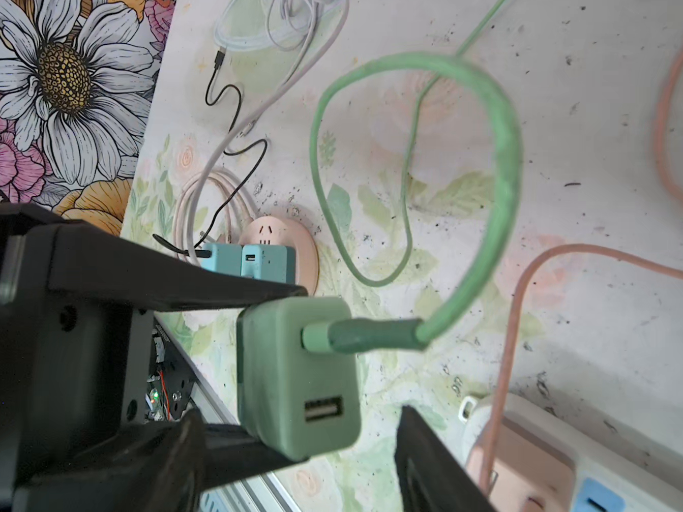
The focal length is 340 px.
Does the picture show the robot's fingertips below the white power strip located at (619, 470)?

No.

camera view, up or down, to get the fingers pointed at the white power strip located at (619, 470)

Down.

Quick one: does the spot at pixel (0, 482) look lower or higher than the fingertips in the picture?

Lower.

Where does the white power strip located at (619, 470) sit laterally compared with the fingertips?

Right: 6.3 inches.

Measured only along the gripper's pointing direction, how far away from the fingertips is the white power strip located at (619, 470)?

~1.5 inches.

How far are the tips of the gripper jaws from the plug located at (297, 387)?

~0.4 inches.

